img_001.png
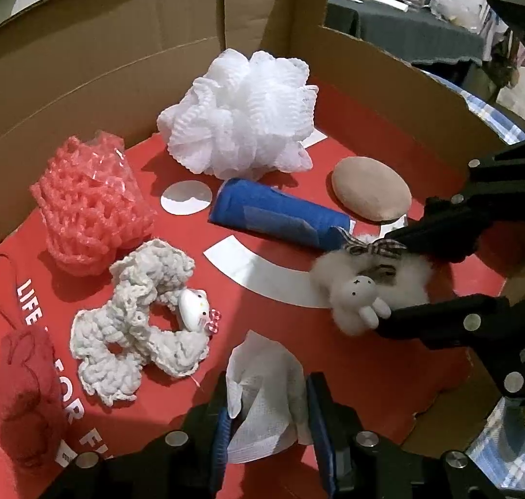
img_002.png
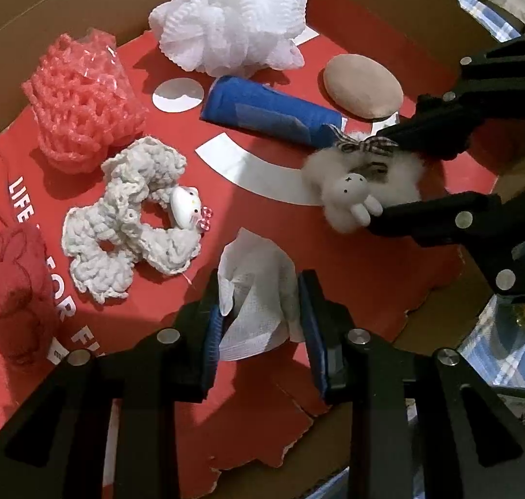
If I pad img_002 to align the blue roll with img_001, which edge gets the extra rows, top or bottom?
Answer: top
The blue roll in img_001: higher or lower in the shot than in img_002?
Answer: lower
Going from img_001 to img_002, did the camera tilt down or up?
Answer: down
